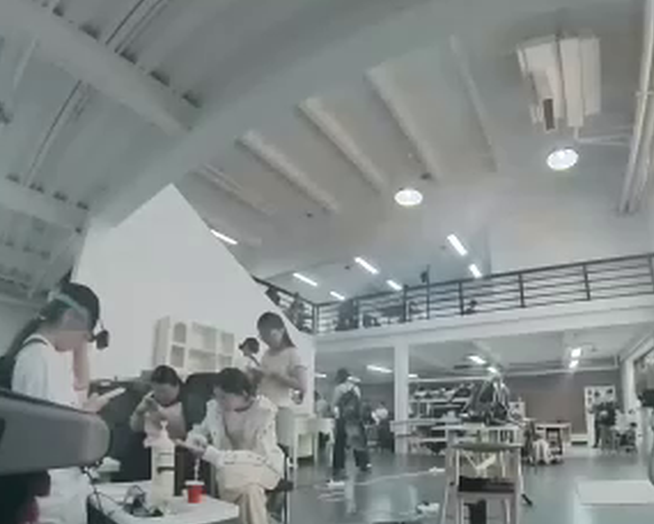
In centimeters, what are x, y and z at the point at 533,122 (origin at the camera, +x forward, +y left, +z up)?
(480.4, -301.3, 229.8)

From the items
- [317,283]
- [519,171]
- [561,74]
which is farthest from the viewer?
[317,283]

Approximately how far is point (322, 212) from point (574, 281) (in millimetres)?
5632

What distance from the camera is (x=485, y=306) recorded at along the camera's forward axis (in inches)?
229.48

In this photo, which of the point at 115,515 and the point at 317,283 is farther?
the point at 317,283

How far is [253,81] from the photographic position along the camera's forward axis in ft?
5.774

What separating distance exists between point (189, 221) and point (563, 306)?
5.879 m

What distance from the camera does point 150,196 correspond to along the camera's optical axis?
2599mm

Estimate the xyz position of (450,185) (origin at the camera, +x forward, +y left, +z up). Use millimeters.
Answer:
(6899, -2433, 1635)

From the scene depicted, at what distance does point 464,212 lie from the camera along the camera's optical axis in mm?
6643

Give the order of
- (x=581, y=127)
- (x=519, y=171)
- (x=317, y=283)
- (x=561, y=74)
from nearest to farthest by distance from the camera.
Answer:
(x=561, y=74), (x=581, y=127), (x=519, y=171), (x=317, y=283)

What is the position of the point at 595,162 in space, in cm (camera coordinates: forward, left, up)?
(496.6, -440.5, 197.6)

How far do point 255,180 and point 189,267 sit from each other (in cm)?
328.9

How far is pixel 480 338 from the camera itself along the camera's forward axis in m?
5.604

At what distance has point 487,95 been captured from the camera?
4992mm

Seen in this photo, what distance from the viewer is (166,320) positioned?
4.104 m

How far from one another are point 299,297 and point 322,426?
128.09 inches

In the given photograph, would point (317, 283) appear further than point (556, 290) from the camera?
Yes

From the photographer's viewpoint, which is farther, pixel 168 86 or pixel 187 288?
pixel 187 288

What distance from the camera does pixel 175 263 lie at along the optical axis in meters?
4.574

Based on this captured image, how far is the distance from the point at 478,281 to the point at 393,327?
184.1 cm

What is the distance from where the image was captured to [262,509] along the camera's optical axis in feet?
4.522

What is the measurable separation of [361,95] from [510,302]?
4310mm
